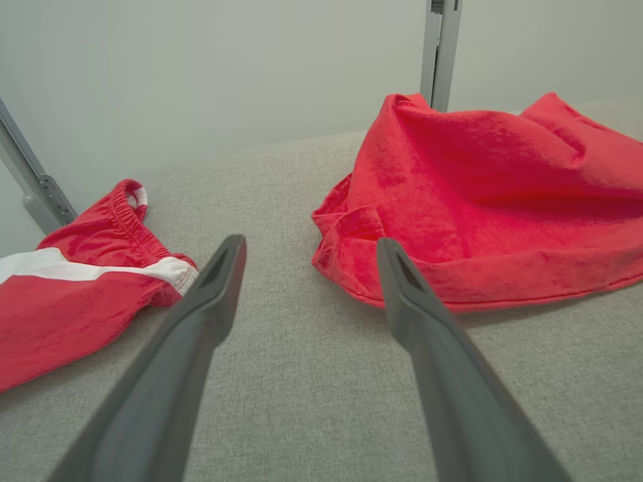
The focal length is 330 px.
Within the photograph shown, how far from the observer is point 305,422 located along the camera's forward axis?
0.586ft

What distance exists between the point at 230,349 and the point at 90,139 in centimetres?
78.6

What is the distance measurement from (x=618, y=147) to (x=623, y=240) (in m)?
0.08

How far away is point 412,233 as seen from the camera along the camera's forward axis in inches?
9.38

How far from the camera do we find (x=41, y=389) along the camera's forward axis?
7.79 inches

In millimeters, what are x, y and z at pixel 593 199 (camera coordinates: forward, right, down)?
(254, 206, -32)

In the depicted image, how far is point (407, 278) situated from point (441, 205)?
17.5 centimetres

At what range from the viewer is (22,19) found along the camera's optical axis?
57.0 centimetres

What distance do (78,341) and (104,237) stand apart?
0.433ft

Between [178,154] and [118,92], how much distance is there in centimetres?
18.4

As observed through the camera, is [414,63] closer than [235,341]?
No

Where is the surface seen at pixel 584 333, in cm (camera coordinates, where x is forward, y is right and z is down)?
(20.3, 15.8, 5.5)

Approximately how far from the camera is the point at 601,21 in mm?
739

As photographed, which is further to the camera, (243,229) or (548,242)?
(243,229)

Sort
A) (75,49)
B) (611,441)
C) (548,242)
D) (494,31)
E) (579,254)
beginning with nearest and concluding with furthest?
(611,441)
(579,254)
(548,242)
(75,49)
(494,31)

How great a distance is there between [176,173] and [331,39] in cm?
48.2

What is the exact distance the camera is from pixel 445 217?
247 millimetres

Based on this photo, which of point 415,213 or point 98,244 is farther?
point 98,244

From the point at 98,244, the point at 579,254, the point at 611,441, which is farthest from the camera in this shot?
the point at 98,244

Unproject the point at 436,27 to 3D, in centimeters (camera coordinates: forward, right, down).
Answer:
(70.6, 25.0, -46.4)

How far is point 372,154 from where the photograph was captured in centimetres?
27.6

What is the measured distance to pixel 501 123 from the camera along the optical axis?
24.7 cm

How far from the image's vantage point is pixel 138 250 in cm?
29.0
